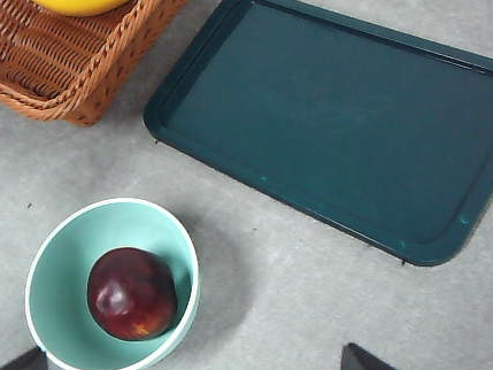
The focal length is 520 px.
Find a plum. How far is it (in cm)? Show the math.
Pixel: (132, 301)
Opposite edges: (132, 247), (132, 339)
Apparent size = 339 − 247 = 92 px
Real size ≈ 6.0 cm
Depth = focal length × real size ÷ apparent size = 520 × 6.0 ÷ 92 = 33.9 cm
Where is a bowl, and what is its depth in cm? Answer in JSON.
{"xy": [63, 328], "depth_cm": 35.6}
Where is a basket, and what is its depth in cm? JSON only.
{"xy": [51, 66], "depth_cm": 49.0}
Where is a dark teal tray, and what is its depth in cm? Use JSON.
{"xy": [387, 132], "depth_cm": 37.7}
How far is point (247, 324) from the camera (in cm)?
35.6
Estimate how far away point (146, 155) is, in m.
0.433
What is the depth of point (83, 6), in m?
0.461
